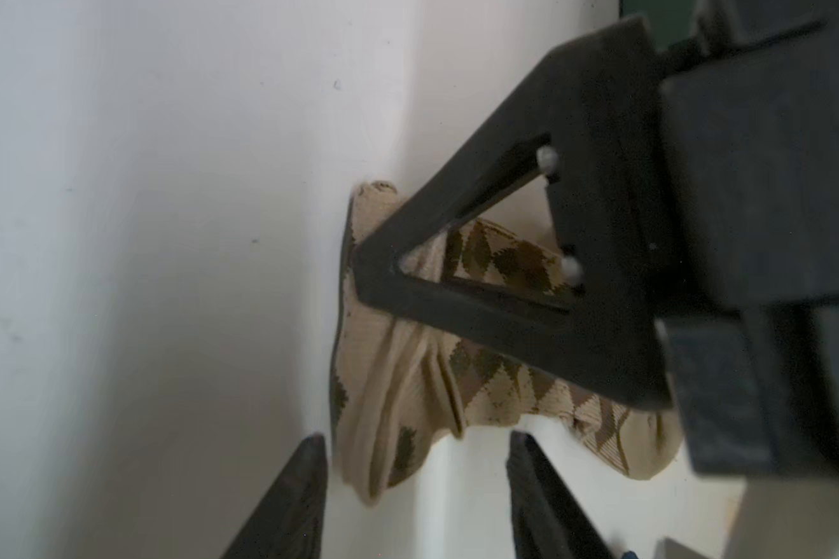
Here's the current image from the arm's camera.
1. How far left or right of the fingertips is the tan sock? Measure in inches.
Right: 0.1 in
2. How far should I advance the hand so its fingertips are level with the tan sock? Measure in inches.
1.6 in
